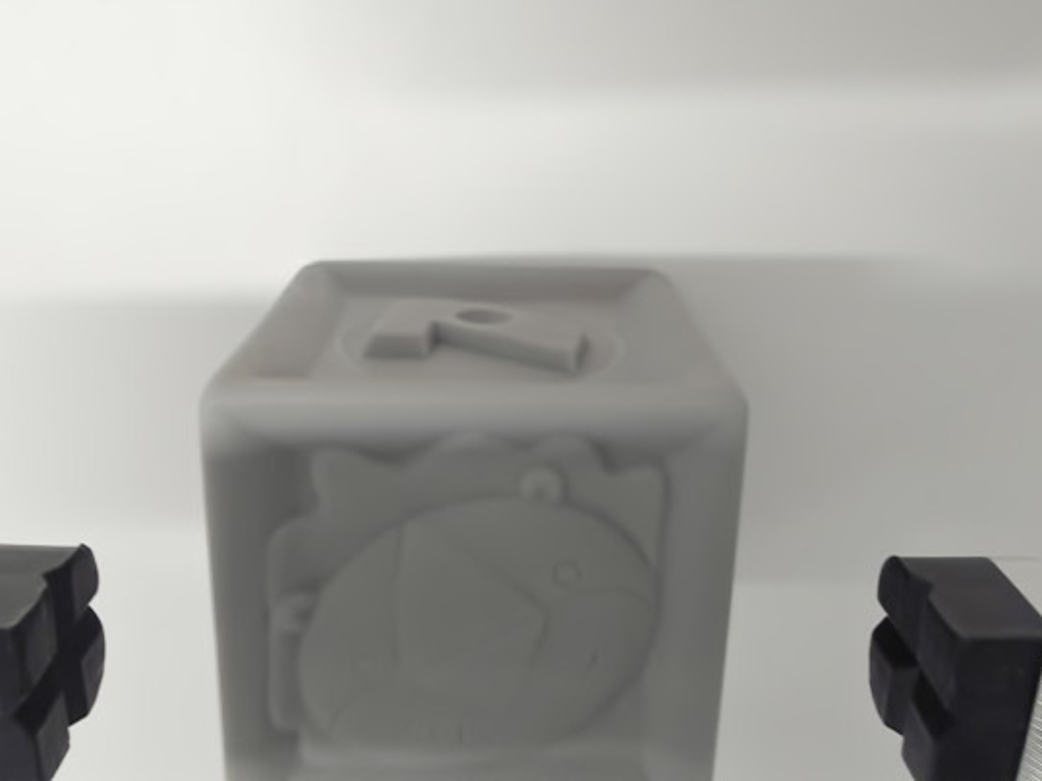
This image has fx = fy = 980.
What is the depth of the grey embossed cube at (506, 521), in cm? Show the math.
Actual span ≈ 5.3 cm
Opposite edges: (209, 521), (735, 521)
Apparent span = 735 - 209 = 526 px
Depth = focal length × actual span / apparent span = 980 × 5.3 / 526 = 9.9 cm
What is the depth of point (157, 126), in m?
0.14
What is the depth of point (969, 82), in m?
0.14
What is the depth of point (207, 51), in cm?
13.5
